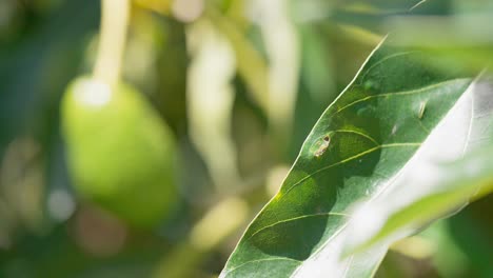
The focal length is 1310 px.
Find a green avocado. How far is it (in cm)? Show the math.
Position in the image: (119, 151)
Endpoints: (78, 78), (158, 222)
Apparent size = √((158 - 78)² + (222 - 78)²) = 165 px
Physical size ≈ 9.2 cm
Distance from the camera = focal length · physical size / apparent size = 1310 · 9.2 / 165 = 73.0 cm
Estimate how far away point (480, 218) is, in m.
0.712
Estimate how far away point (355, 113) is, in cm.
53.9
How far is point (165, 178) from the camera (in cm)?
73.8
